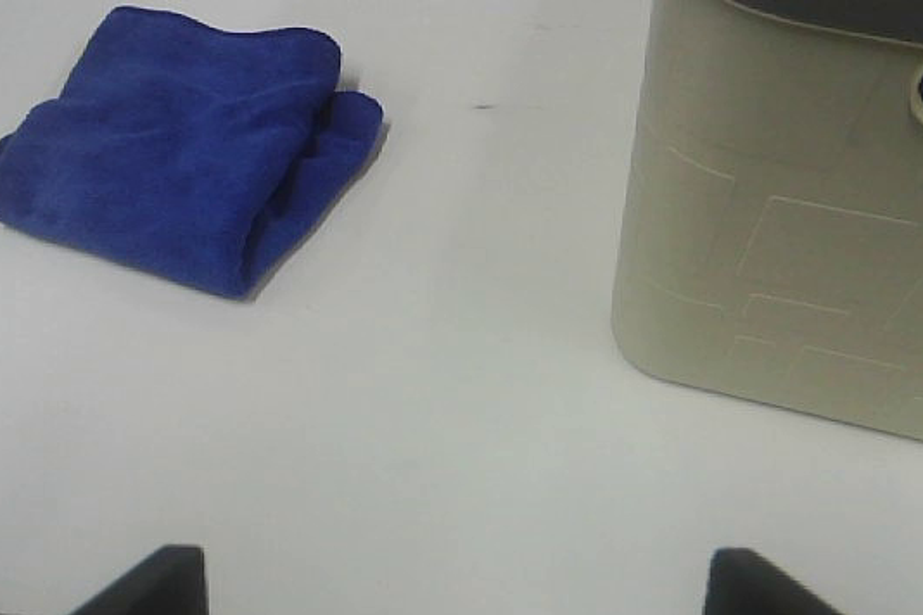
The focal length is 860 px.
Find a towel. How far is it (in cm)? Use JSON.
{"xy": [194, 145], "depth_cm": 44.6}
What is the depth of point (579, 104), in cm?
49.7
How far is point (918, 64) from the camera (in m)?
0.221
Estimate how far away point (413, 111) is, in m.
0.491
